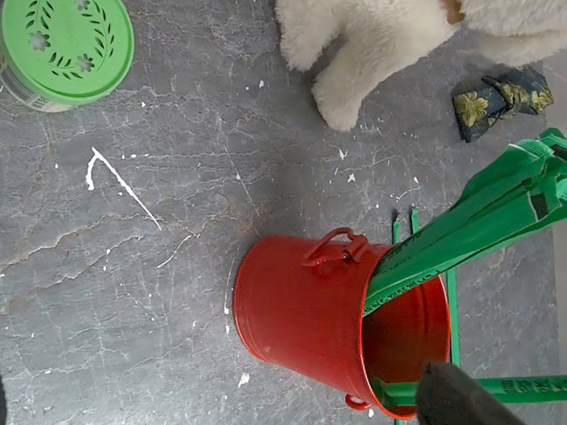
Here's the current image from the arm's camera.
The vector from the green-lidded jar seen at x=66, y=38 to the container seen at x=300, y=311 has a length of 20.0 cm.
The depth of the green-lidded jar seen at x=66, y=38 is 19.7 cm.
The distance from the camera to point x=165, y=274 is 29.4 cm.
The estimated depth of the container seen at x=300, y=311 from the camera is 28.5 cm.
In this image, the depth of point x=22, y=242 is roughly 23.0 cm.
